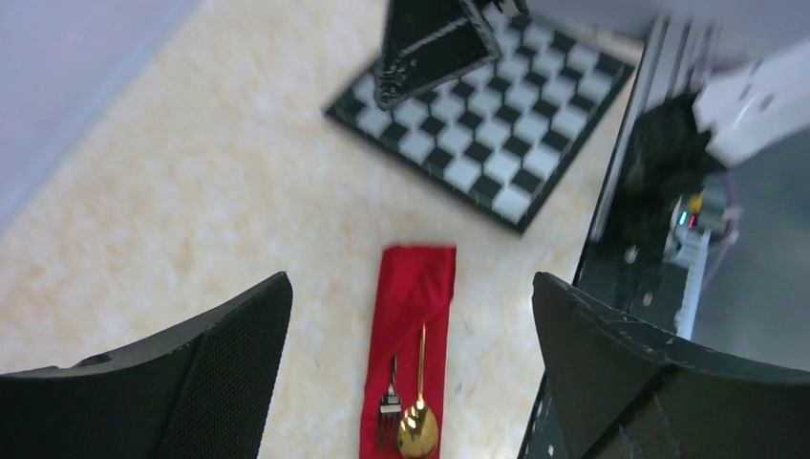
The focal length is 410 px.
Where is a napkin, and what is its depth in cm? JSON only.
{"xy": [417, 267], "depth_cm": 47.7}
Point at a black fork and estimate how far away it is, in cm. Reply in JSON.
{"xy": [389, 416], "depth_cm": 42.4}
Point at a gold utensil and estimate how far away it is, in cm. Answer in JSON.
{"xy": [417, 435], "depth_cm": 40.9}
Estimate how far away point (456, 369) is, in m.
0.45
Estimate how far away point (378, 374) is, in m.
0.44
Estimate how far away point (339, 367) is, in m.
0.46
